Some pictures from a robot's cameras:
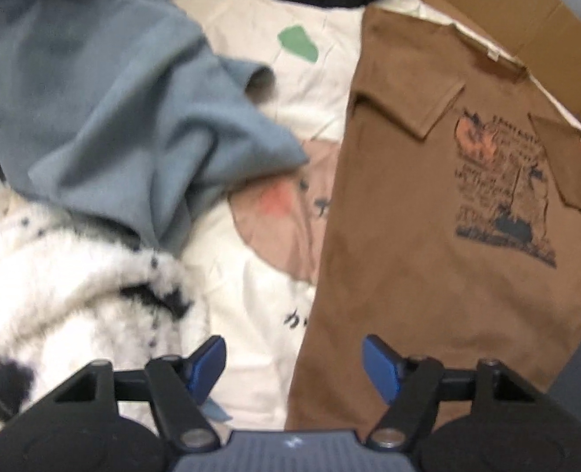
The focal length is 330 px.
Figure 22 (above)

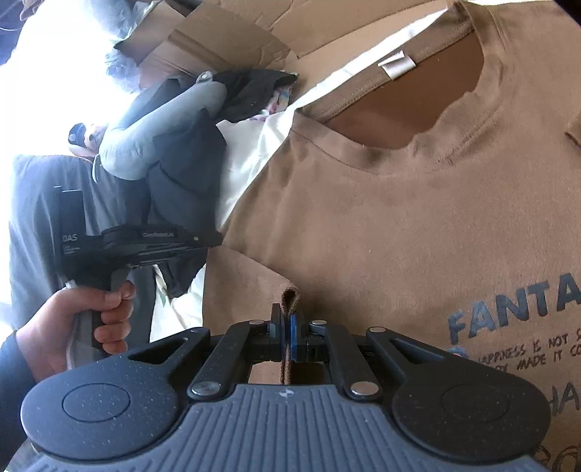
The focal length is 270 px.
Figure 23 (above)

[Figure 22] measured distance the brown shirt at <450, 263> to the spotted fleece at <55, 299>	0.35 m.
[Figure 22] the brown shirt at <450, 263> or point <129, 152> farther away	The brown shirt at <450, 263>.
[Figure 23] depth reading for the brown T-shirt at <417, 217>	0.14 m.
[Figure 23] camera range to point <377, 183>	0.16 m.
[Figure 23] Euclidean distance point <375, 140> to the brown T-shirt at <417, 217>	0.07 m.
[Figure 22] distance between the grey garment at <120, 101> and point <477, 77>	0.51 m.
